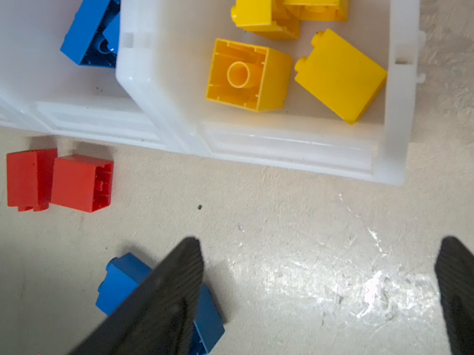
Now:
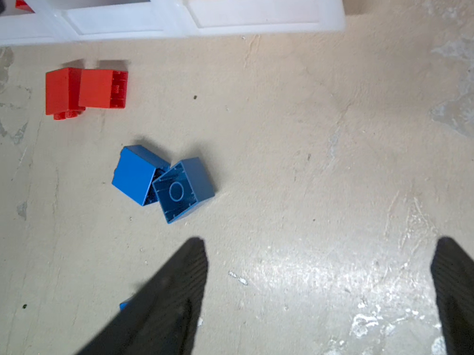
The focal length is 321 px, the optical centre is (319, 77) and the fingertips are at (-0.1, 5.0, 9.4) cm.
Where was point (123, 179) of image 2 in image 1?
[110, 299]
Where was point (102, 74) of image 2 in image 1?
[82, 170]
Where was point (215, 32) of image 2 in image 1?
[233, 159]
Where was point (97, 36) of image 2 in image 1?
[77, 134]
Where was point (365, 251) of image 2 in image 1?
out of view
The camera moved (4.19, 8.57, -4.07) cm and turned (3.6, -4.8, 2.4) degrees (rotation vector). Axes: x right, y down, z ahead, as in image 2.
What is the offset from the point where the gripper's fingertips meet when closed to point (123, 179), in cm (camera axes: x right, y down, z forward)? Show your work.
In image 1: (110, 299)
Lens distortion: small
With the camera's turn undone = (110, 299) rotated by (-3.6, 4.8, -2.4) degrees = (147, 326)
Shift in y = 326 - 179 = 147 px
Pixels from centre = 326 - 77 = 249 px
Depth = (focal length * move down - pixels from centre * move ahead) / shift = (321 * 8.57 - 249 * (-4.07)) / 147 = (2750.97 - (-1013.43)) / 147 = 3764.4 / 147 = 25.6 cm
Right of the camera ~ -15.7 cm
Down from the camera ~ 7.7 cm
Offset = (right, down, depth) - fingertips = (-15.7, 7.7, 25.6) - (-0.1, 5.0, 9.4) = (-15.6, 2.7, 16.2) cm
Between the fingers? no
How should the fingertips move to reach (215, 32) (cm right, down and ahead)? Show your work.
In image 1: (233, 159)
Lens distortion: small
With the camera's turn undone = (233, 159) rotated by (-3.6, 4.8, -2.4) degrees = (264, 182)
Shift in y = 182 - 32 = 150 px
Pixels from centre = 182 - 77 = 105 px
Depth = (focal length * move down - pixels from centre * move ahead) / shift = (321 * 8.57 - 105 * (-4.07)) / 150 = (2750.97 - (-427.35)) / 150 = 3178.32 / 150 = 21.2 cm
Right of the camera ~ -6.9 cm
Down from the camera ~ -2.8 cm
Offset = (right, down, depth) - fingertips = (-6.9, -2.8, 21.2) - (-0.1, 5.0, 9.4) = (-6.8, -7.8, 11.8) cm
Between the fingers? no
